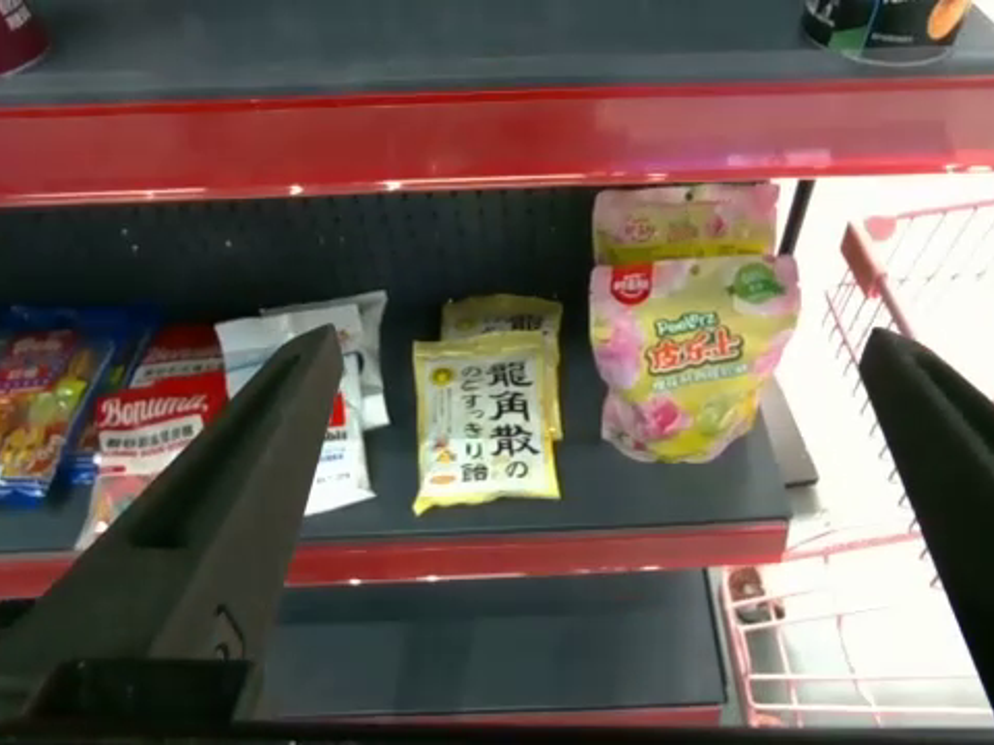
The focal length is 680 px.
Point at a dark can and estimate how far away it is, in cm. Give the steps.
Pixel: (891, 32)
Edge pixels: (806, 32), (957, 32)
Apparent span = 957 - 806 = 151 px
Actual span ≈ 5.9 cm
Depth = focal length * actual span / apparent span = 680 * 5.9 / 151 = 26.6 cm
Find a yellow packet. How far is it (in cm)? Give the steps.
Pixel: (481, 373)
Edge pixels: (419, 427), (543, 415)
Apparent span = sqrt((543 - 419)^2 + (427 - 415)^2) = 125 px
Actual span ≈ 12.0 cm
Depth = focal length * actual span / apparent span = 680 * 12.0 / 125 = 65.3 cm
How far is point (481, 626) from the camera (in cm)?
94.5
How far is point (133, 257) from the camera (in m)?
0.727
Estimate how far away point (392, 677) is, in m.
0.909
